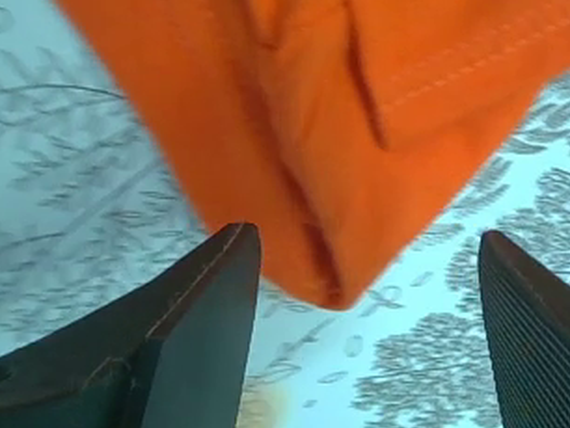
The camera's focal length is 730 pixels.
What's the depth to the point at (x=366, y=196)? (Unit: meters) 0.180
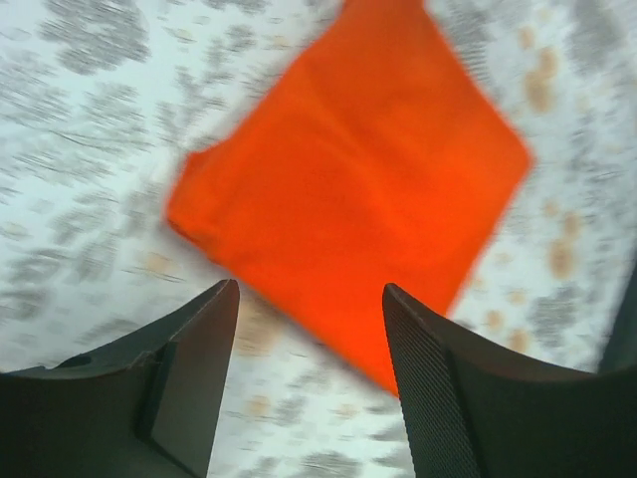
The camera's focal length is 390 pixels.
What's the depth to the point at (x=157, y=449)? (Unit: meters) 0.076
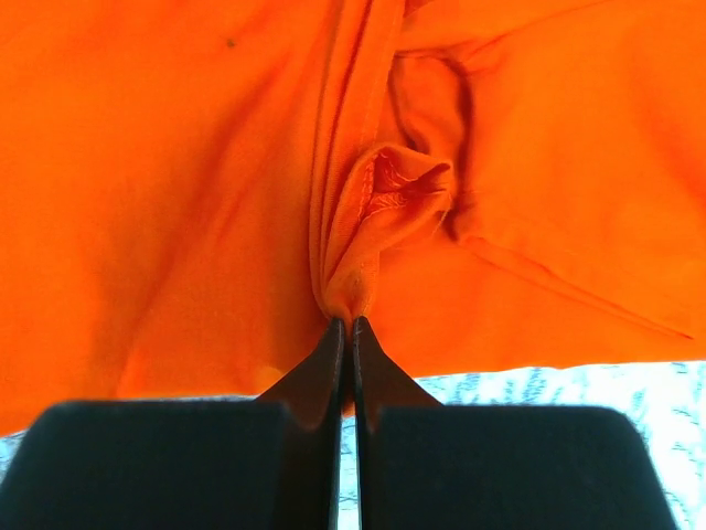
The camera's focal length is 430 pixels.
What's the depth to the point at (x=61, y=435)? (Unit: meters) 0.032
